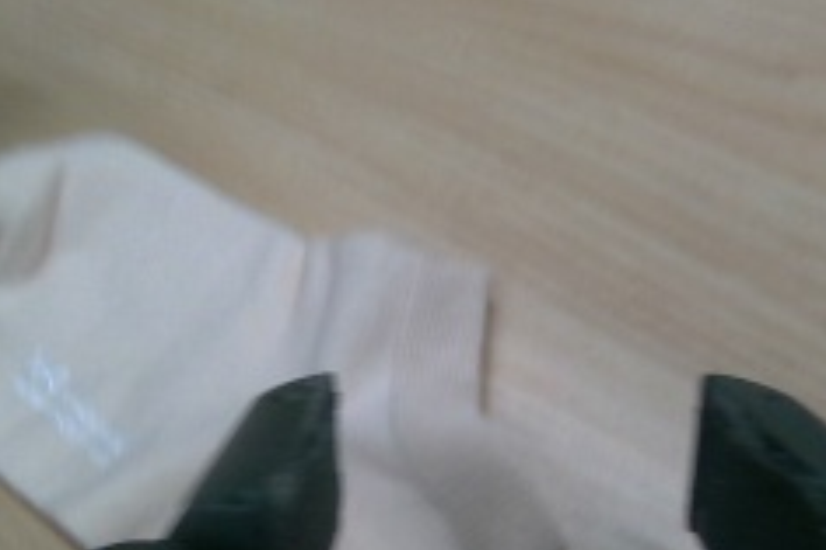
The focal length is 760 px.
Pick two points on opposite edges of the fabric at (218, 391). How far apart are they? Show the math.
Physical size ≈ 9.0 cm
Endpoints: (70, 535), (380, 236)
Size in the image = √((380 − 70)² + (535 − 236)²) = 431 px
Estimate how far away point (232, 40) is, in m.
0.222
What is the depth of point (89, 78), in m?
0.227
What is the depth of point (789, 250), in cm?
15.6
